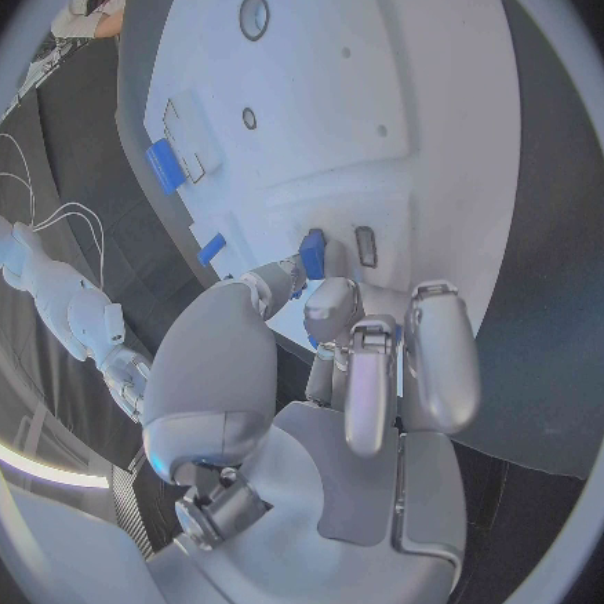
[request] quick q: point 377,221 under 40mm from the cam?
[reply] No
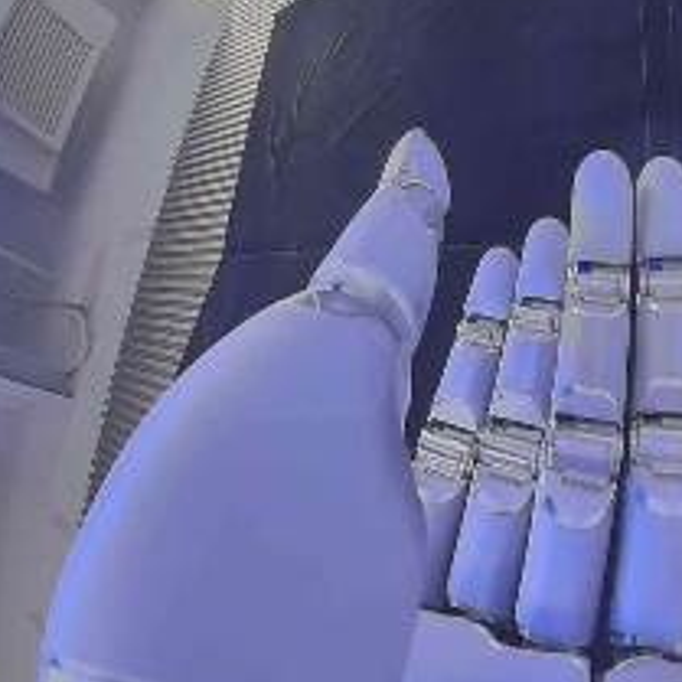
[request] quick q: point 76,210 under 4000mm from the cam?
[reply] Yes
